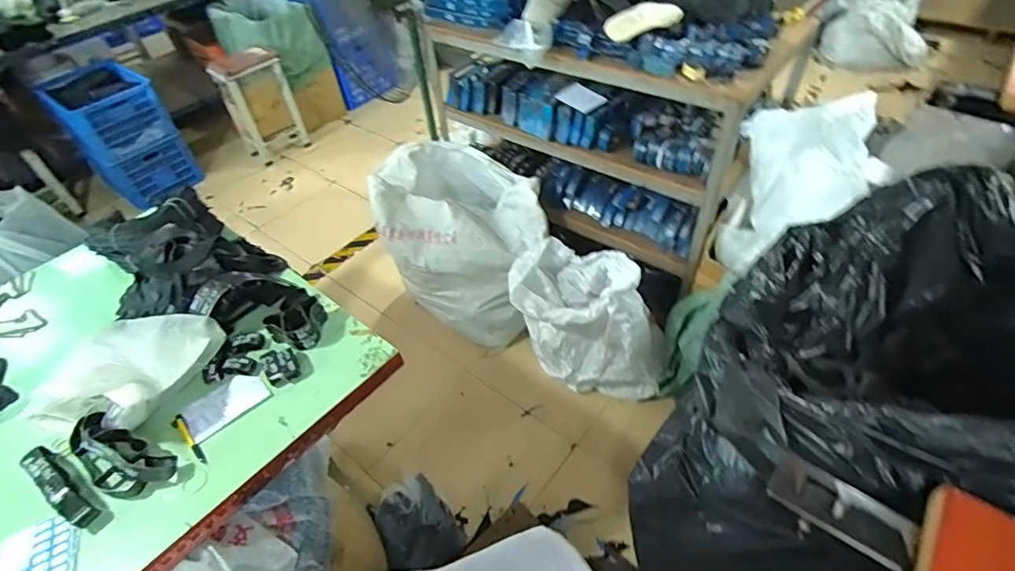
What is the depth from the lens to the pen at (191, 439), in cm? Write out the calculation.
Edges: (174, 418), (207, 462)
True size across the view ≈ 10.5 cm
Apparent size = sqrt((207 - 174)^2 + (462 - 418)^2) = 55 px
Focal length ≈ 510 px
Distance = focal length * true size / apparent size = 510 * 10.5 / 55 = 97.4 cm
